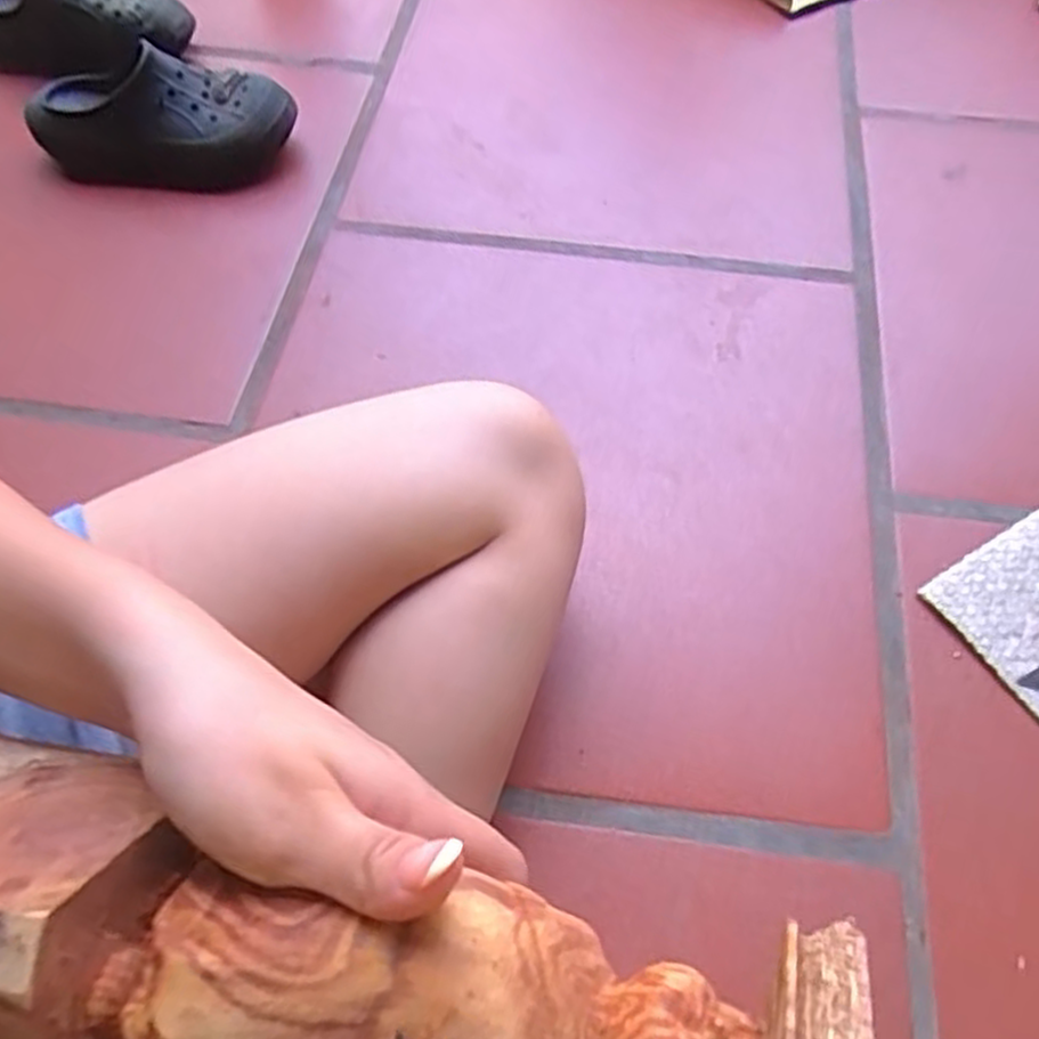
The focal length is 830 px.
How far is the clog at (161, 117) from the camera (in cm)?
80.3
